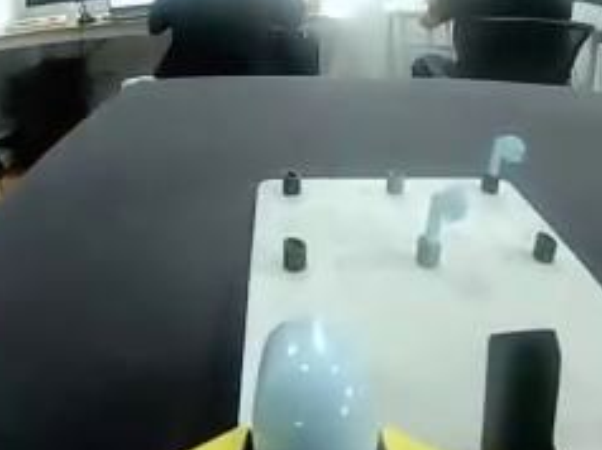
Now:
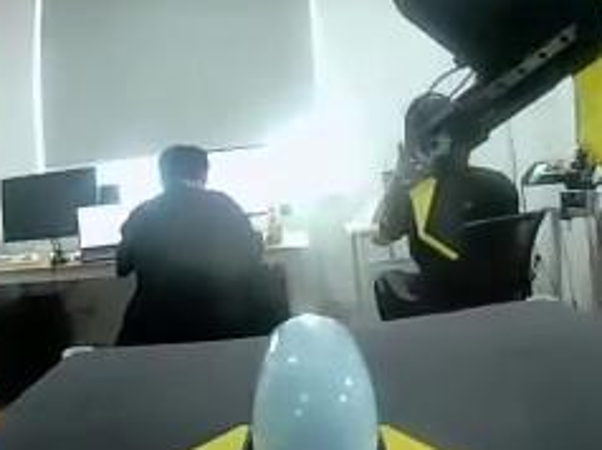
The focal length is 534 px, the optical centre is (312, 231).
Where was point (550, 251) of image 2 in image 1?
[584, 71]
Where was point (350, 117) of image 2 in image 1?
out of view
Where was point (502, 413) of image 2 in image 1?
out of view
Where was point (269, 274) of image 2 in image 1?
[304, 40]
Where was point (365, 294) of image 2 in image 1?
[399, 70]
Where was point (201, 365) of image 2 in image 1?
[280, 94]
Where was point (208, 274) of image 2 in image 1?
[247, 33]
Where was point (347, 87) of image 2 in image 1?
out of view
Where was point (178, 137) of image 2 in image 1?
out of view
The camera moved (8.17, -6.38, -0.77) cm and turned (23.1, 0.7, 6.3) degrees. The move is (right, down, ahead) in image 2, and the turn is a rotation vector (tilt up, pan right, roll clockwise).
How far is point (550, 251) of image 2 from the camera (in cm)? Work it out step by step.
In image 1: (584, 71)
Lens distortion: too large to triangulate
Estimated depth ~ 259.4 cm
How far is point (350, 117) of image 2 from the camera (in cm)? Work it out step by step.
In image 1: out of view, so can't triangulate
Estimated depth ~ 268.3 cm
